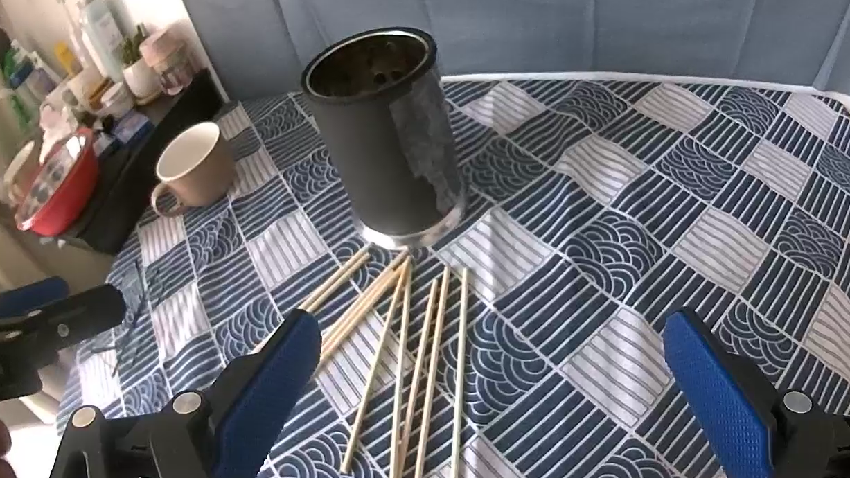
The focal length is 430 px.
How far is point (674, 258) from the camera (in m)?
0.344
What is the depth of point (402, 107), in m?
0.289
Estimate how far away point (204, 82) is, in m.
0.573
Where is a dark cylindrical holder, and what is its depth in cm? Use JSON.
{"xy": [409, 128], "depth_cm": 30.3}
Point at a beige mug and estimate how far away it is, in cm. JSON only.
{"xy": [204, 147], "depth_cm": 45.0}
